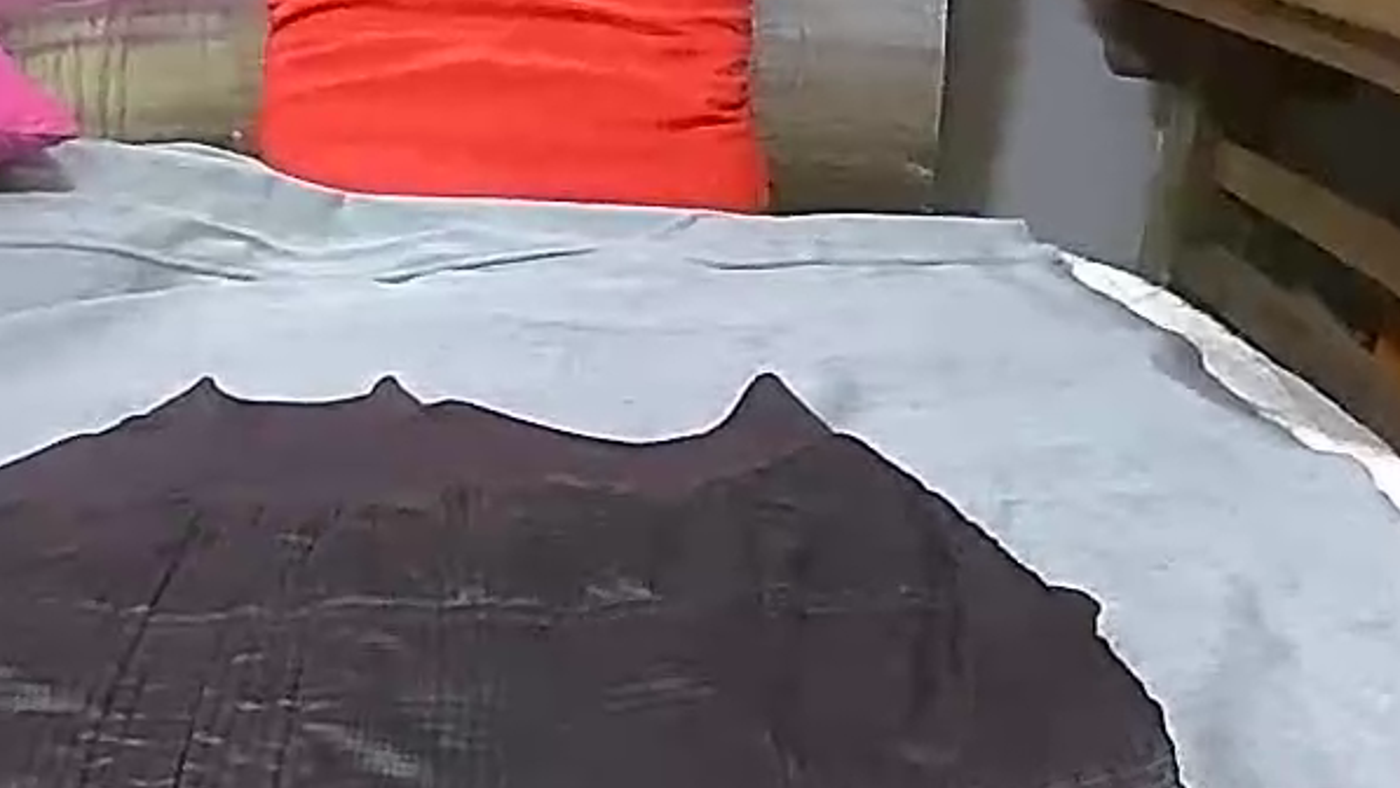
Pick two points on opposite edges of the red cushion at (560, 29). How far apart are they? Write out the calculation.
True size ≈ 39.3 cm
Edge pixels: (268, 29), (751, 29)
Size in pixels = 751 - 268 = 483 px
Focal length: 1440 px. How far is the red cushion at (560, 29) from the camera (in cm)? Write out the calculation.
Depth = focal length · true size / size in pixels = 1440 · 39.3 / 483 = 117.2 cm
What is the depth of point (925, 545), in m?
0.47
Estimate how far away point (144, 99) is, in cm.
129.1
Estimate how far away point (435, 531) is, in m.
0.47
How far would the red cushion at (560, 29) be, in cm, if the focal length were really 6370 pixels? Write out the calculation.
Depth = focal length · true size / size in pixels = 6370 · 39.3 / 483 = 518.3 cm
